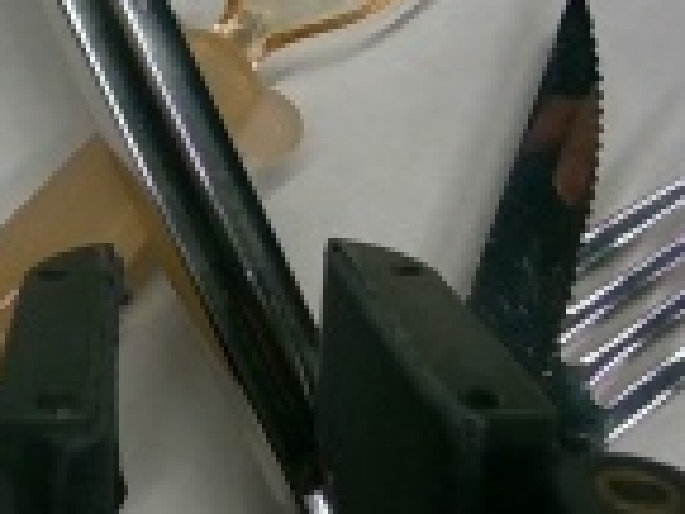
- Pixel (11,173) vs pixel (563,140): is the first one nearer the camera?
A) Yes
B) No
- A)
- Okay, pixel (145,78) versus pixel (97,483): which one's closer to the camera?
A) pixel (145,78)
B) pixel (97,483)
- B)
- How much distance lies between pixel (145,78) and pixel (563,140), point to point?
A) 15 mm
B) 7 mm
C) 70 mm
D) 32 mm
- C)
- Work out how far pixel (635,283) is from the camera's viewpoint.
A) 151 mm
B) 85 mm
- A)
